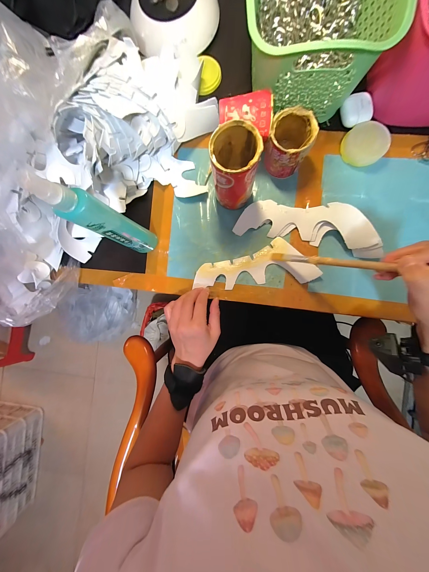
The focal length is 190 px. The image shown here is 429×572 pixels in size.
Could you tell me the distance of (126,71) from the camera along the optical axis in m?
0.272

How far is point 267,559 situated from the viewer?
144 millimetres

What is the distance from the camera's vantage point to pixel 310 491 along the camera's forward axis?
0.167 meters

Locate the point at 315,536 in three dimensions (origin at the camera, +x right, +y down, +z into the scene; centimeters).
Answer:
(7.5, 18.5, 14.3)

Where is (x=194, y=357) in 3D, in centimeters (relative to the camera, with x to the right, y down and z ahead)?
(-3.4, 12.0, 32.4)

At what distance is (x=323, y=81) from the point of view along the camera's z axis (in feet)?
0.867

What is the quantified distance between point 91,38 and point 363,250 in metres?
0.488

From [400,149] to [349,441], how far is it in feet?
1.507

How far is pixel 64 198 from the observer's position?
0.183 metres

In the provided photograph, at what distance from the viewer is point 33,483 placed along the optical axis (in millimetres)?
1038

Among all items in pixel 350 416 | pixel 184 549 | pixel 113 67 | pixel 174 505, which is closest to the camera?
pixel 184 549

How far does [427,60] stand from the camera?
9.37 inches

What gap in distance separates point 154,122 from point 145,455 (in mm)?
521

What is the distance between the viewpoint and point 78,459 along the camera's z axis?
1.099 m

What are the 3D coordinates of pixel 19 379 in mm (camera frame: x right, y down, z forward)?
(-1224, 587, 1210)

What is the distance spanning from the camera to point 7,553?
106.4 cm

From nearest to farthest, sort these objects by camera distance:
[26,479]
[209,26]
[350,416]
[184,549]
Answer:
1. [184,549]
2. [350,416]
3. [209,26]
4. [26,479]

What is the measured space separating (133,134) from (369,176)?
404 mm

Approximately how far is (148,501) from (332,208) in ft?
1.556

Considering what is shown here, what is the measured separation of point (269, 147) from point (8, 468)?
1.674 metres

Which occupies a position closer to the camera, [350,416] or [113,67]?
[350,416]

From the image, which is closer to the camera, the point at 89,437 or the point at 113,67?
the point at 113,67

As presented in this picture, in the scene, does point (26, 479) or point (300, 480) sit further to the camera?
point (26, 479)
